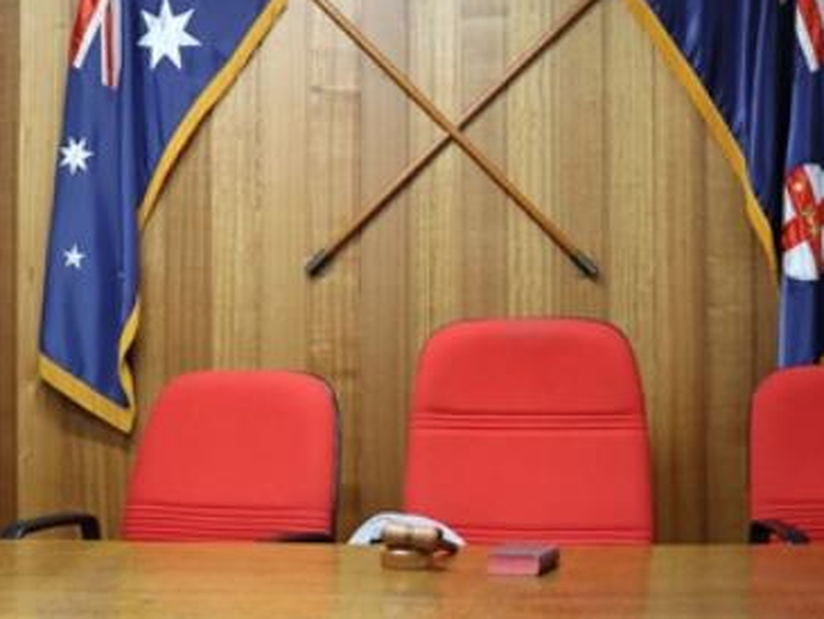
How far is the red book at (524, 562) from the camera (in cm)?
198.0
